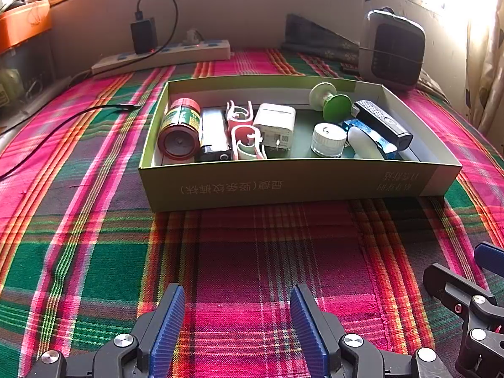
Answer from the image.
The distance between the lens and the green box at [198, 186] is 145 mm.
Side to side, the width of the white charger is about 31 mm.
The plaid cloth sits 140 mm from the camera.
Measured point to point, the plaid cloth at [55, 256] and the white charger at [275, 121] are 188 mm apart.
